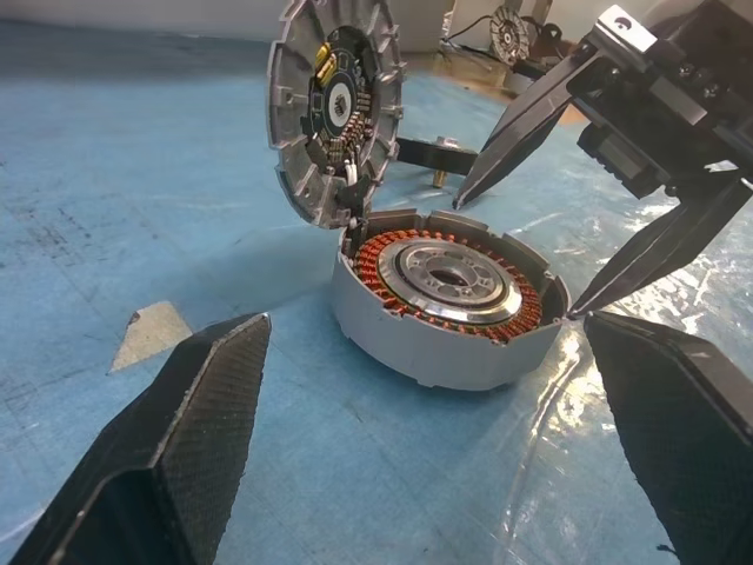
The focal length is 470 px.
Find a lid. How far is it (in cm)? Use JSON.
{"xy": [335, 73], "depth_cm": 15.6}
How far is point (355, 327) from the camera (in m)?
0.16
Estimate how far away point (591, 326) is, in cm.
10.2
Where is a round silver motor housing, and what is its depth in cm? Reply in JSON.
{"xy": [430, 353], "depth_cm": 15.1}
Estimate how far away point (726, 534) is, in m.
0.06
